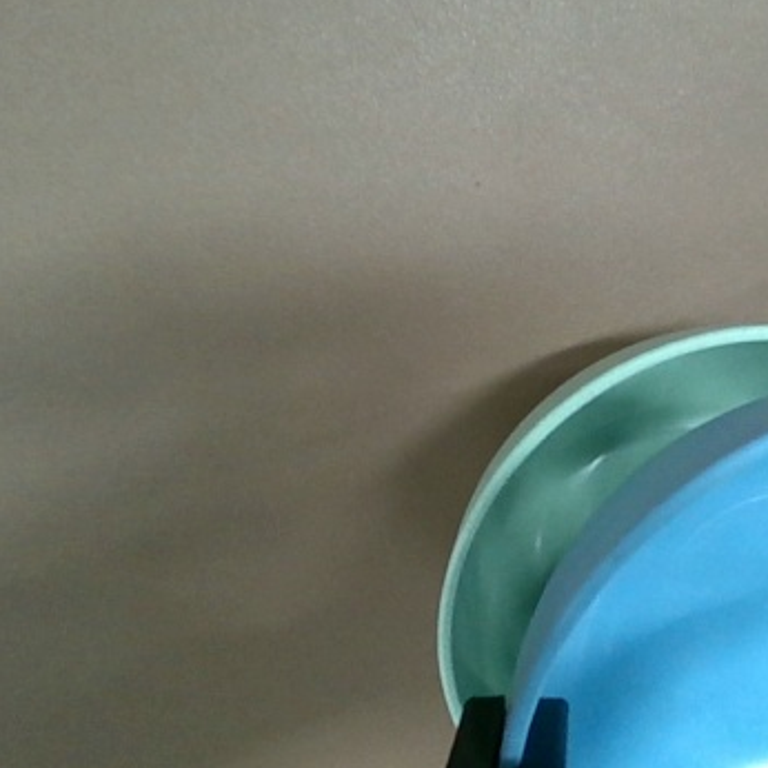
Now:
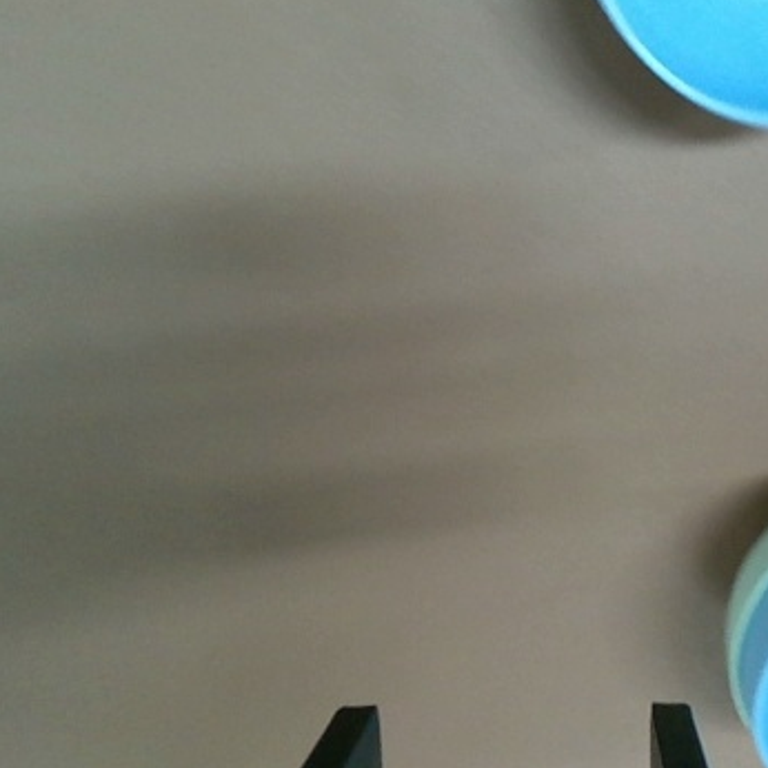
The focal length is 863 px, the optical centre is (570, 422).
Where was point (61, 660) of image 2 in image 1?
out of view
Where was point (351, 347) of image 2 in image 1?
out of view
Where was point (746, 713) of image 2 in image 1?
out of view
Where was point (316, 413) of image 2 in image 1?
out of view
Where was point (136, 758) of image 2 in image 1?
out of view
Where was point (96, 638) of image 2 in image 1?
out of view
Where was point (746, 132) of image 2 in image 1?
out of view
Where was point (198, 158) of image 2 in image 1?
out of view
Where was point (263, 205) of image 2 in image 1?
out of view
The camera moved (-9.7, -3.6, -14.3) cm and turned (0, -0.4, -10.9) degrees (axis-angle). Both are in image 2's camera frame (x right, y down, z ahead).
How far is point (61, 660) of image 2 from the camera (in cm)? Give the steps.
In image 1: out of view, so can't triangulate
Depth ≈ 34.9 cm
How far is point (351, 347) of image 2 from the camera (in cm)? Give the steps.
In image 1: out of view, so can't triangulate
Depth ≈ 32.3 cm
